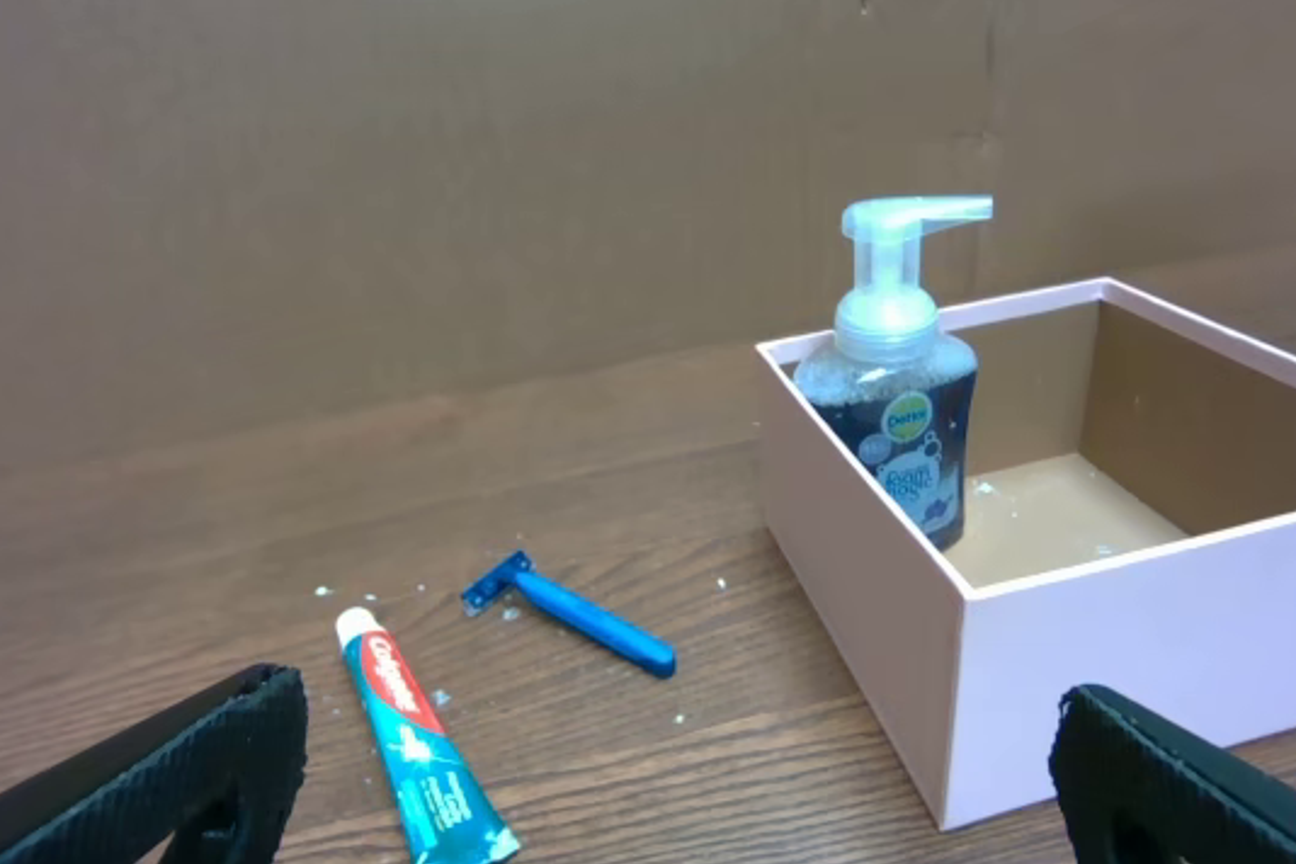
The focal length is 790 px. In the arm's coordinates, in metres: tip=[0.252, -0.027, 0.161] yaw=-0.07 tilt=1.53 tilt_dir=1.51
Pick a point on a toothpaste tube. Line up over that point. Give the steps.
Toothpaste tube: at (459, 833)
Where the gripper would land: below the picture
Error right in the picture: about -0.089 m
Error up in the picture: about 0.101 m
Picture right, in the arm's axes = (cos(yaw), sin(yaw)) = (cos(-0.07), sin(-0.07)) = (0.998, -0.070)
Picture up, in the arm's axes = (-sin(yaw), cos(yaw)) = (0.070, 0.998)
Move = error right * picture right + error up * picture up = -0.089 * (0.998, -0.070) + 0.101 * (0.070, 0.998) = (-0.082, 0.107) m
Goal = tip + move = (0.252, -0.027) + (-0.082, 0.107) = (0.170, 0.080) m
Distance to move = sqrt((-0.082)^2 + 0.107^2) = 0.135 m
Lined up to begin with (within 0.02 m)? 0.135 >= 0.02, so no
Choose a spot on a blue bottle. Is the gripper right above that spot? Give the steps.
Blue bottle: at (884, 382)
Where the gripper would land: below the picture
Error right in the picture: about 0.080 m
Error up in the picture: about 0.231 m
Picture right, in the arm's axes = (cos(yaw), sin(yaw)) = (cos(-0.07), sin(-0.07)) = (0.998, -0.070)
Picture up, in the arm's axes = (-sin(yaw), cos(yaw)) = (0.070, 0.998)
Move = error right * picture right + error up * picture up = 0.080 * (0.998, -0.070) + 0.231 * (0.070, 0.998) = (0.096, 0.225) m
Goal = tip + move = (0.252, -0.027) + (0.096, 0.225) = (0.348, 0.198) m
Distance to move = sqrt(0.096^2 + 0.225^2) = 0.245 m
Lined up (within 0.02 m)? 0.245 >= 0.02, so no
